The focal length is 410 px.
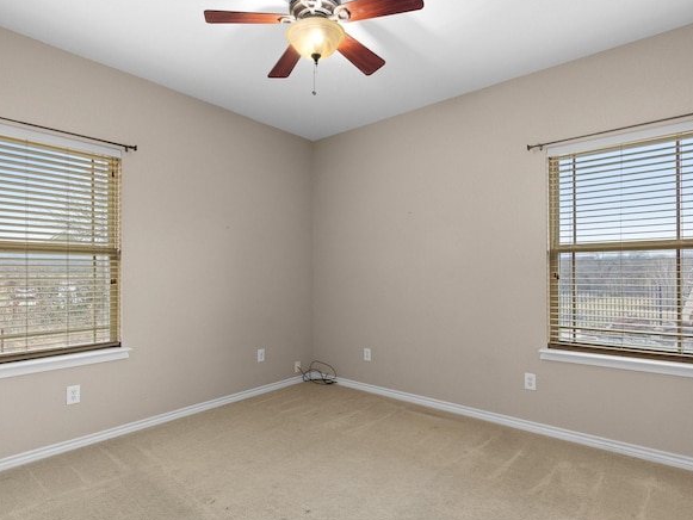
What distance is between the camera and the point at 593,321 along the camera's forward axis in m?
2.91

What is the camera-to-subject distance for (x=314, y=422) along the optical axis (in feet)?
10.6

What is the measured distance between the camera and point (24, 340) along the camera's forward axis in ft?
8.45

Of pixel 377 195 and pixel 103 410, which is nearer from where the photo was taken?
pixel 103 410

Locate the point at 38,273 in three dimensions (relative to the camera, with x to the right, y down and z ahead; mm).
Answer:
(-2002, 89, 2636)

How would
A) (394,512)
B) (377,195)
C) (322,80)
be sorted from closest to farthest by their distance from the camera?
(394,512) → (322,80) → (377,195)

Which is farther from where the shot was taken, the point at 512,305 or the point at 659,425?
the point at 512,305

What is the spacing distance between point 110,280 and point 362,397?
2.37 metres

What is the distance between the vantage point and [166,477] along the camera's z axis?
7.66ft

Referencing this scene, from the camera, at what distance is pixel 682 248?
8.54 ft

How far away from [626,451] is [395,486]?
62.9 inches

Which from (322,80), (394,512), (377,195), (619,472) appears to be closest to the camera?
(394,512)

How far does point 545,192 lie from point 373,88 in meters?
1.56

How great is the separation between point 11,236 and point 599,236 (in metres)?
3.85

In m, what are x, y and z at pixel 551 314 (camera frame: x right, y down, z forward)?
(1.52, 0.40, 3.07)

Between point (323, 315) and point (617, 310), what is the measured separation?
2.68 m

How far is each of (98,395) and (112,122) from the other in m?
1.96

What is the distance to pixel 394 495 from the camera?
2202 mm

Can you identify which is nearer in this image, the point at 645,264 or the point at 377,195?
the point at 645,264

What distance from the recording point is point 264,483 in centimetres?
230

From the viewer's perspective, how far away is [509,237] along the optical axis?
3.23 m

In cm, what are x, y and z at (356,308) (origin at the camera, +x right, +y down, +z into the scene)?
(10, 50, 421)

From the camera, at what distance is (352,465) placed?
253 centimetres
